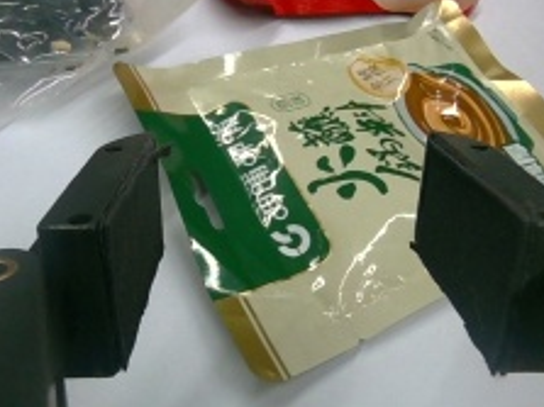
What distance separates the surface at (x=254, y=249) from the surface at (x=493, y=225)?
approx. 101 mm
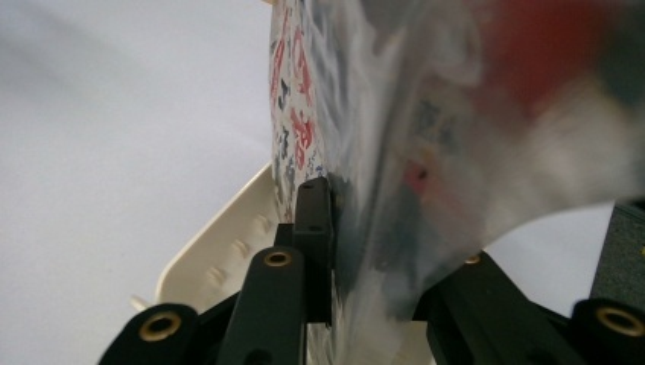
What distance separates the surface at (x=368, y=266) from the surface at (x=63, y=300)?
approx. 257 mm
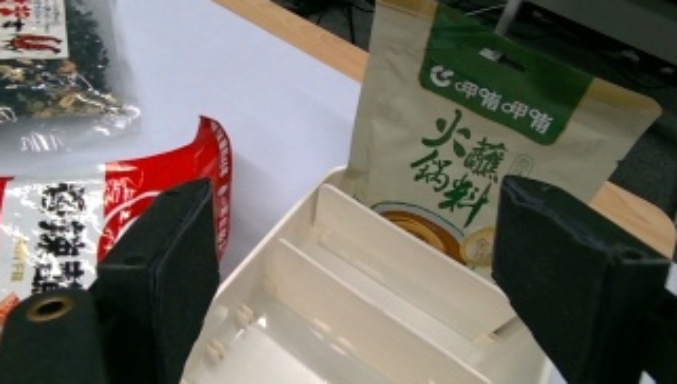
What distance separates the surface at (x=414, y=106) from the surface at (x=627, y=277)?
approx. 191 mm
